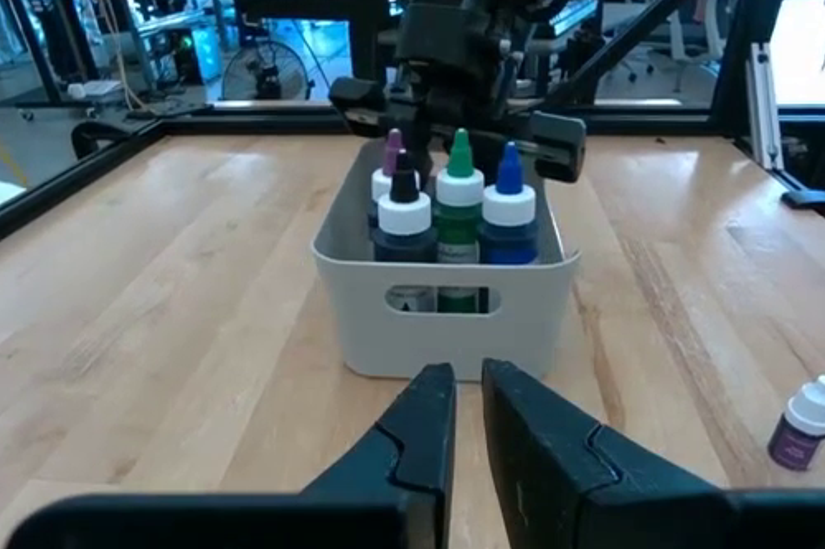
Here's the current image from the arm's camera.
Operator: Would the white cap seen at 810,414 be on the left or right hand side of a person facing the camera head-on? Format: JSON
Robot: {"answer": "left"}
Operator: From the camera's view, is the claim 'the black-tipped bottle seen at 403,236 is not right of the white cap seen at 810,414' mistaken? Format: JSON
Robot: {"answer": "no"}
